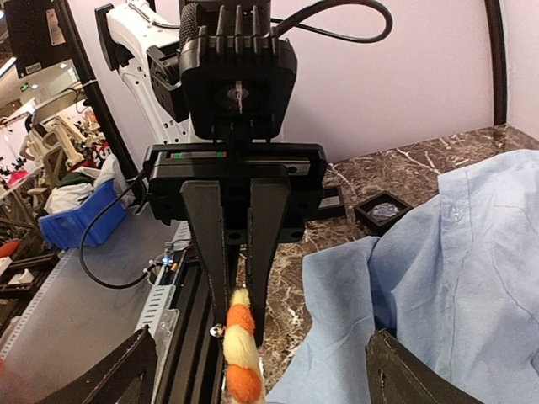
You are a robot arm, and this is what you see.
What advance is still needed to bring the fingertips level with the garment at pixel 450,278 in inches? Digits only.
Answer: 3.3
Relative to the hand, does the garment at pixel 450,278 fall on the left or right?
Answer: right
